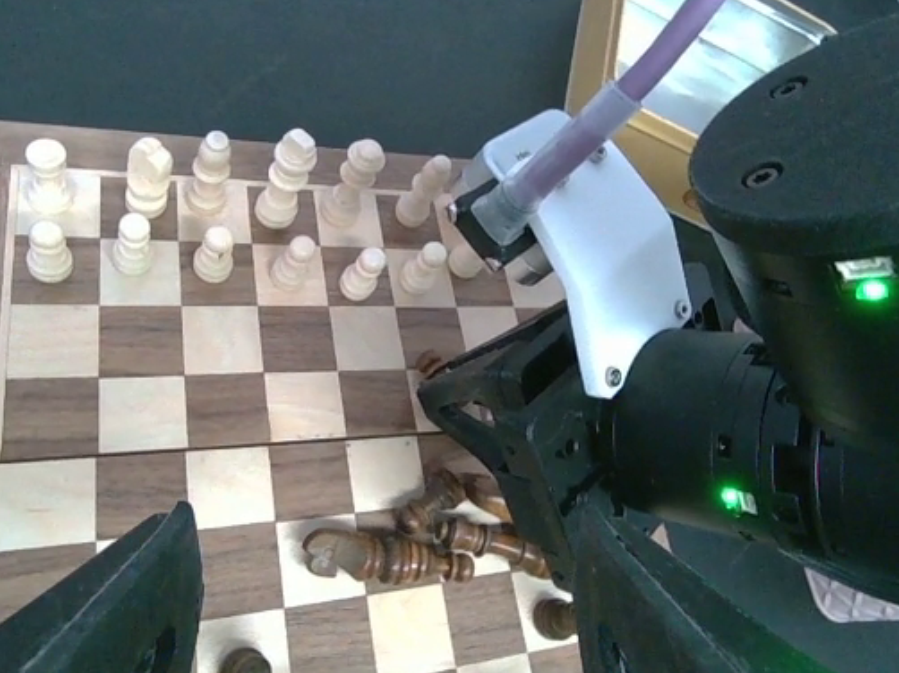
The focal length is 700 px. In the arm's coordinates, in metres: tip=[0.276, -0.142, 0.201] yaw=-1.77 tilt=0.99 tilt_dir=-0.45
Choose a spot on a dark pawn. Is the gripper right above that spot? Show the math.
Dark pawn: pixel (246, 672)
Where the gripper would land: (212, 632)
Gap right in the image ≈ 0.011 m
Gap up in the image ≈ -0.012 m
Image right, in the arm's axes = (cos(yaw), sin(yaw)) = (cos(-1.77), sin(-1.77)) = (-0.198, -0.980)
Image up, in the arm's axes = (-sin(yaw), cos(yaw)) = (0.980, -0.198)
Move = gap right × image right + gap up × image up = 0.011 × (-0.198, -0.980) + (-0.012) × (0.980, -0.198) = (-0.014, -0.008) m
Goal = tip + move = (0.276, -0.142) + (-0.014, -0.008) = (0.262, -0.150) m
Length of the move = √((-0.014)² + (-0.008)²) = 0.016 m
Lined up (within 0.02 m)? 0.016 < 0.02, so yes
